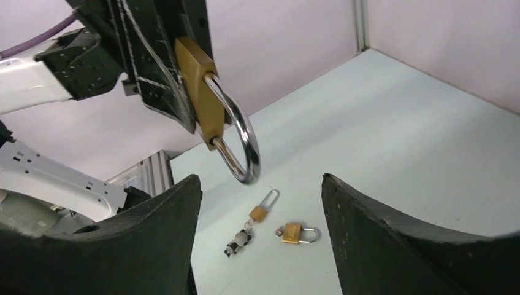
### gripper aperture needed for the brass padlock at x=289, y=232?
37mm.

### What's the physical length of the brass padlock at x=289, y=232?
80mm.

